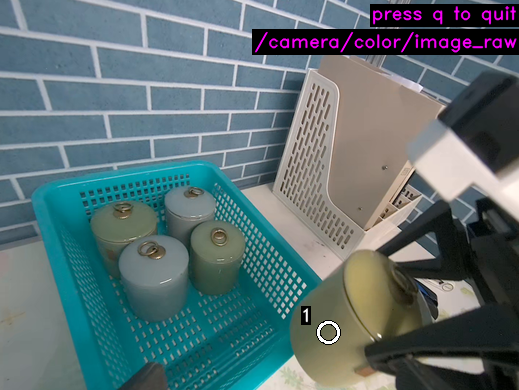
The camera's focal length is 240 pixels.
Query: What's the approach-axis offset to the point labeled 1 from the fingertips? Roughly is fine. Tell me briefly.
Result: 6 cm from the fingertips.
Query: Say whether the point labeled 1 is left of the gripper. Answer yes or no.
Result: no
